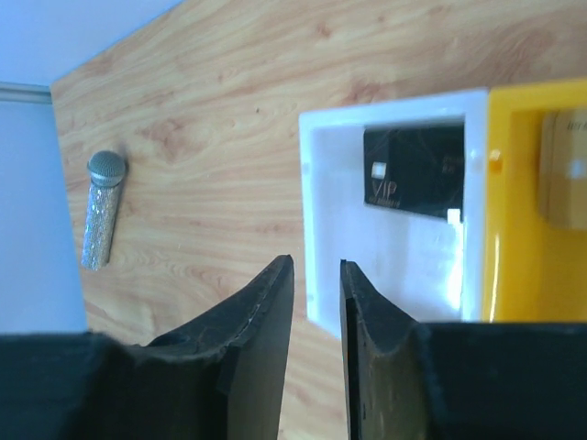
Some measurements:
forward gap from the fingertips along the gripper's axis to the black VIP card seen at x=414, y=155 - 12 centimetres
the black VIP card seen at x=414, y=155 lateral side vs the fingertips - right
